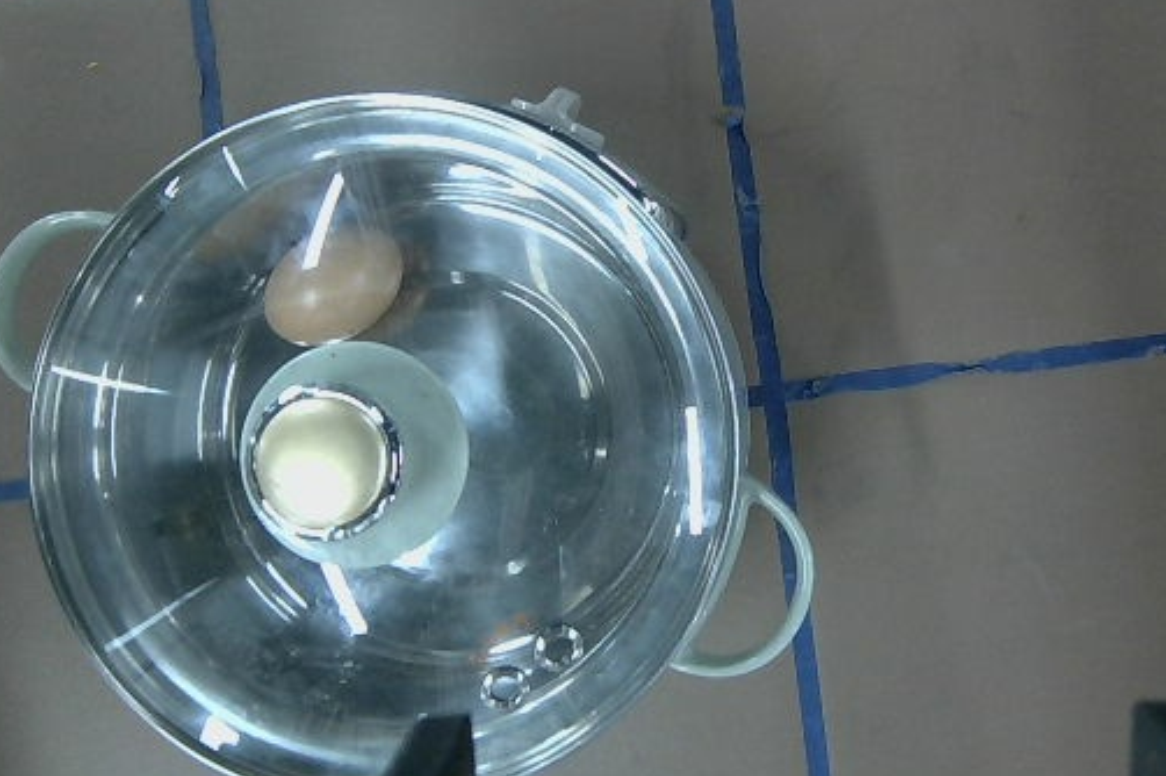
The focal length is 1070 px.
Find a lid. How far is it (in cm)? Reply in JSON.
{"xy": [549, 386], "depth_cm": 44.6}
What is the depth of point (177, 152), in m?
0.498
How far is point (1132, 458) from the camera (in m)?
0.488
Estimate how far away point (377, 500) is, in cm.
30.0
